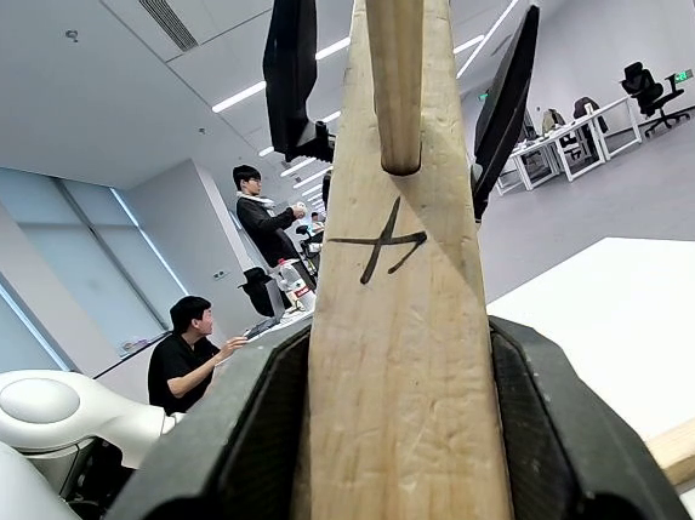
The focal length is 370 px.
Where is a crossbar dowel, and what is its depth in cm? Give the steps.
Position in the image: (398, 85)
Opposite edges: (374, 88), (421, 88)
Size in the image = 421 - 374 = 47 px
Actual size ~ 1.0 cm
Distance from the camera = focal length * actual size / size in the image = 370 * 1.0 / 47 = 7.9 cm
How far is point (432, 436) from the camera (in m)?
0.072
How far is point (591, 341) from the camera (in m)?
0.522
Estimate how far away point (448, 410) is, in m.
0.074
